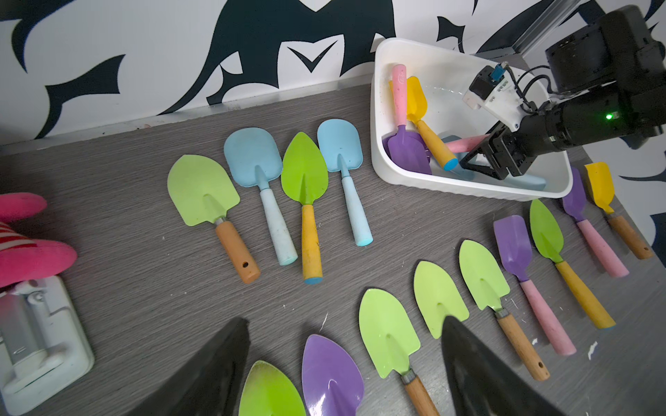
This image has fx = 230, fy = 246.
1. Side offset from my fingertips to the blue shovel at (250, 148)? Measure in inches. Round it.
5 left
2. how far do the fingers have to go forward to get to the blue shovel at (250, 148)
Measure in inches. Round it.
11
3. Sideways distance, fingertips to the wooden handle at (246, 266)? Measure in inches. Round it.
4 left
4. What's the range from the camera to the wooden handle at (246, 266)? Measure in inches. Round it.
11
